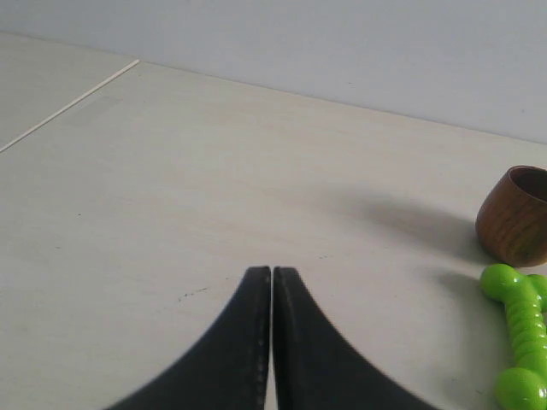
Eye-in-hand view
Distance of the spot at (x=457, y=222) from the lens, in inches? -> Approximately 17.6 in.
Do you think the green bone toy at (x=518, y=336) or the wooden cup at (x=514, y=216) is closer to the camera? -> The green bone toy.
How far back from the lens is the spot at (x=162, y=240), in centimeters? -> Approximately 37.2 cm.
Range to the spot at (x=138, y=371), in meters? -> Approximately 0.273 m.
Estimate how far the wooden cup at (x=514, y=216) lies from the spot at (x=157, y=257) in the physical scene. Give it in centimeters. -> Approximately 31.5 cm.
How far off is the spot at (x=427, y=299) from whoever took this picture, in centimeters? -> Approximately 35.4 cm.
